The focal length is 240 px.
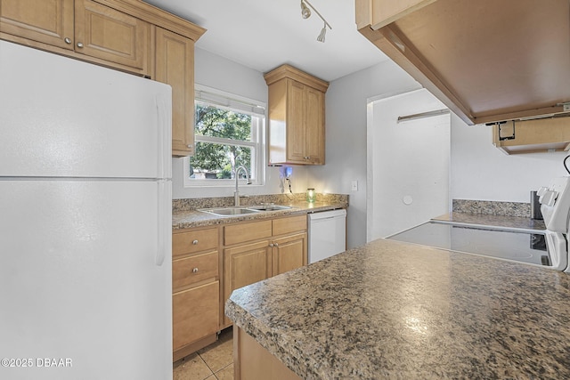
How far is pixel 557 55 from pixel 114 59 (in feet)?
6.81

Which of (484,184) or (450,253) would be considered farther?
(484,184)

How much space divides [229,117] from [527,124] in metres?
2.38

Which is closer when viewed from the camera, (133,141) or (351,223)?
(133,141)

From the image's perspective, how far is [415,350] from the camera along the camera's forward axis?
0.37 m

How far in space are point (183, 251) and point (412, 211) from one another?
87.4 inches

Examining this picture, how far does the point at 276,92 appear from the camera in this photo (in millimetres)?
2816

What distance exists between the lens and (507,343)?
0.38 m

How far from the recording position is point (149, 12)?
66.7 inches

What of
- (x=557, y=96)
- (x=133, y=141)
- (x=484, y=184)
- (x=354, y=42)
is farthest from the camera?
(x=354, y=42)

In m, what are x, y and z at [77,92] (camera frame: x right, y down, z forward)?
(-0.88, -0.41, 1.02)

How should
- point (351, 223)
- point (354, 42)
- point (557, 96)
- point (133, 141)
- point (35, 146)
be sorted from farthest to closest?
point (351, 223)
point (354, 42)
point (133, 141)
point (35, 146)
point (557, 96)

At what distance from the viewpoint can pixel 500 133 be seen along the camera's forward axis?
4.33ft

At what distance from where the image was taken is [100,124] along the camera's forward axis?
1069mm

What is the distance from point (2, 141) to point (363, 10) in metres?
1.28

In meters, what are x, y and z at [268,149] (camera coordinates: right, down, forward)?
(-0.20, -0.49, 2.92)

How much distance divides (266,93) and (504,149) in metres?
2.30

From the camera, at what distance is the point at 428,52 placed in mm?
509

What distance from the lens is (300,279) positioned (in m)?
0.65

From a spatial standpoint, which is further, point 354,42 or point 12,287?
point 354,42

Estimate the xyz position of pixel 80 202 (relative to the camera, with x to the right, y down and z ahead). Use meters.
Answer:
(-0.87, 0.05, 1.03)

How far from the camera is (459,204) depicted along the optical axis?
6.11ft

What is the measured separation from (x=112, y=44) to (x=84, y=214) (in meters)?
1.20
